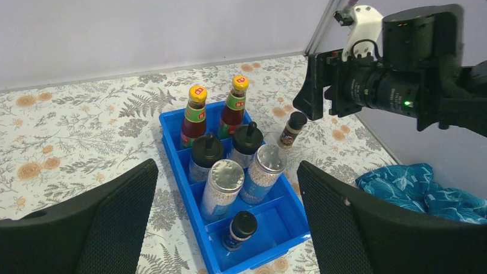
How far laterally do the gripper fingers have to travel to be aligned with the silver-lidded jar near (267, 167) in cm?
6.2 right
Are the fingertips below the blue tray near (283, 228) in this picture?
no
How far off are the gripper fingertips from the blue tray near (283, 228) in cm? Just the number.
44.5
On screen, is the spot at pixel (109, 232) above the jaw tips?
no
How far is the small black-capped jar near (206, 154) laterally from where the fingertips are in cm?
4.5 left
